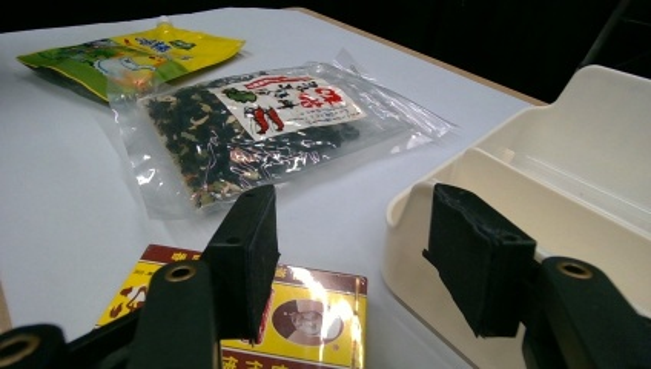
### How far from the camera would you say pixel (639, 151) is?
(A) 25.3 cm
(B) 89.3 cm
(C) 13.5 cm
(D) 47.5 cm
(A) 25.3 cm

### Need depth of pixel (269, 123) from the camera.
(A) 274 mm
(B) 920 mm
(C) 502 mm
(A) 274 mm

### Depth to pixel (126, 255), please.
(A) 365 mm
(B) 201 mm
(B) 201 mm

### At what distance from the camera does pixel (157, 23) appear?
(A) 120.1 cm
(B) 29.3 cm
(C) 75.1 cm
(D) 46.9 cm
(D) 46.9 cm

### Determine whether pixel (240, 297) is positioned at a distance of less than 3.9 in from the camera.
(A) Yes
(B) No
(A) Yes

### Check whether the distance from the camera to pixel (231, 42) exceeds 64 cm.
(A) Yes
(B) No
(B) No

